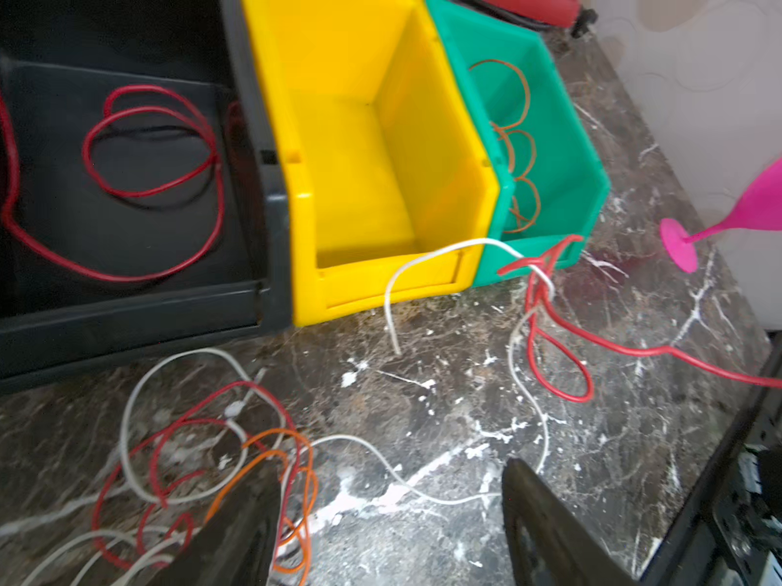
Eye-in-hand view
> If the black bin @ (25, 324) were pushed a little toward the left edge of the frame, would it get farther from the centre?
Yes.
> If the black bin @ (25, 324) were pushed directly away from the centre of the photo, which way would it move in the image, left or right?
Left.
